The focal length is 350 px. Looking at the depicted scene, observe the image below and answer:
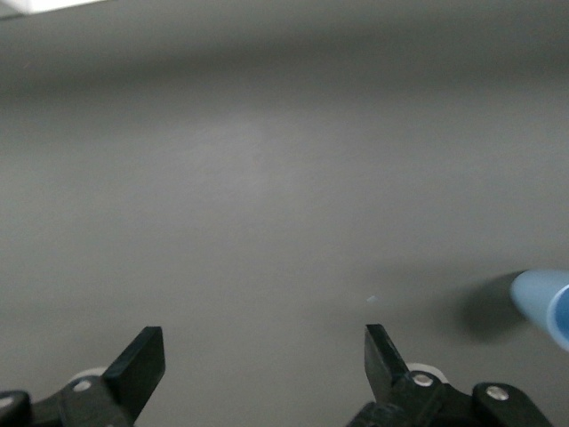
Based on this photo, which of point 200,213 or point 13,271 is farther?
point 13,271

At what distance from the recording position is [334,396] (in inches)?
19.29

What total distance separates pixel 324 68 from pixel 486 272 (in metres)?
0.351

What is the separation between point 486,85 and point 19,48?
0.688 meters

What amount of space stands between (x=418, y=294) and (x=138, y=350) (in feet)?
1.365

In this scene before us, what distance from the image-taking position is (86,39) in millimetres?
517

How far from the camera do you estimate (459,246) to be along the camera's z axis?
458mm

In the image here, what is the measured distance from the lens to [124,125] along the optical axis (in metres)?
0.515

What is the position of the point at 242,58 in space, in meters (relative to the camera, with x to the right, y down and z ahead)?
(-0.064, -0.225, 0.486)

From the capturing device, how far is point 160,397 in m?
0.528

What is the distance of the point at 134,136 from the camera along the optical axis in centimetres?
51.4

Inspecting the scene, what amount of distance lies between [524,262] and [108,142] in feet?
2.008

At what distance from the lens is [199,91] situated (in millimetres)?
497

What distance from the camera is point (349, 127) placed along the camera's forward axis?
0.470 m

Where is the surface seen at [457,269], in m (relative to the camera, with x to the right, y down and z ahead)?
(0.228, 0.069, 0.459)

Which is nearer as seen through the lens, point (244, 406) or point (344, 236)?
point (344, 236)

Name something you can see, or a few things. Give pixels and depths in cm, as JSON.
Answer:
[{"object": "cup", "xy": [544, 302], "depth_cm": 36.2}]
